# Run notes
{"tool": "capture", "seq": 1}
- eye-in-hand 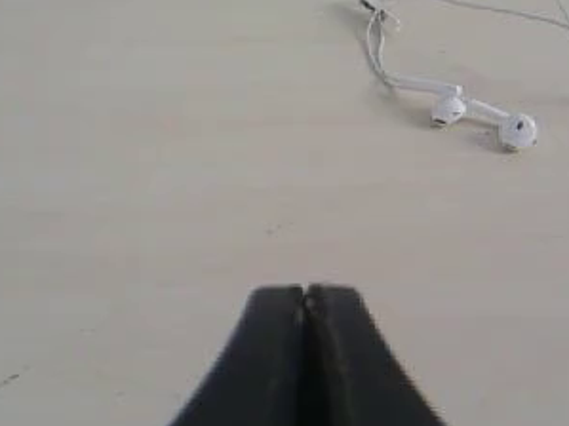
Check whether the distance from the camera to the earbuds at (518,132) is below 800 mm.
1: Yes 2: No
1
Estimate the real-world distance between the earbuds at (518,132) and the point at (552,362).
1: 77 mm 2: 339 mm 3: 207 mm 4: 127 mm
4
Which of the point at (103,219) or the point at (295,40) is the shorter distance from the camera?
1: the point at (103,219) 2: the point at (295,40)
1
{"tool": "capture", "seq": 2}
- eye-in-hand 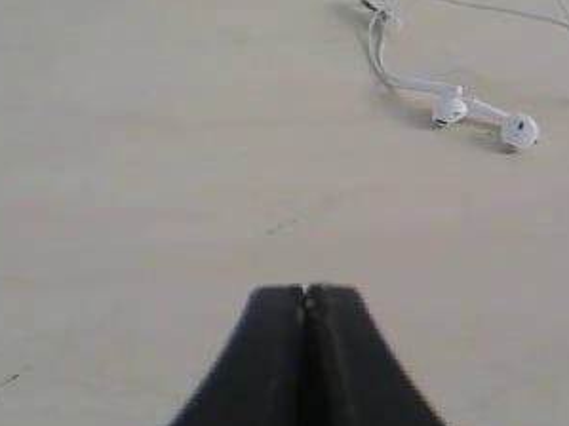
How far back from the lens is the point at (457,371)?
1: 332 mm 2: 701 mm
1
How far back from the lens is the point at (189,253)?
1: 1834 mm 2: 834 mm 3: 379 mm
3
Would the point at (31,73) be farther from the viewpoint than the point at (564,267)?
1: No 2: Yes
2
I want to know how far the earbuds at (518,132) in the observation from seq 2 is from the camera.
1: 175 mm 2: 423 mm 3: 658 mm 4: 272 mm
2
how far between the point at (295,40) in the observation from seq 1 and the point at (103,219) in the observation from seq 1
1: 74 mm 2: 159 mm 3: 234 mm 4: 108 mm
2
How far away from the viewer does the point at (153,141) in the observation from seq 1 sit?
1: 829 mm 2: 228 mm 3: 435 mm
3
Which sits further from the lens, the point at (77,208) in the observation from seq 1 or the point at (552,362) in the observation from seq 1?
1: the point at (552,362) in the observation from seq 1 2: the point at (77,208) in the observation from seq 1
2
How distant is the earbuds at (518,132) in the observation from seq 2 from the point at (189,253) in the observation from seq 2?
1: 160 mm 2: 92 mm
1
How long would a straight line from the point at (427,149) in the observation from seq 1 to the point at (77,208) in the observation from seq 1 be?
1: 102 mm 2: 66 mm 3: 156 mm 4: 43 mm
3
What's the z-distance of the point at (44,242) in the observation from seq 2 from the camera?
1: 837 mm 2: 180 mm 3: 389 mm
3
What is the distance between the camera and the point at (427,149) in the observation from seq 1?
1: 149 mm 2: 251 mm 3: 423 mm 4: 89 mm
3
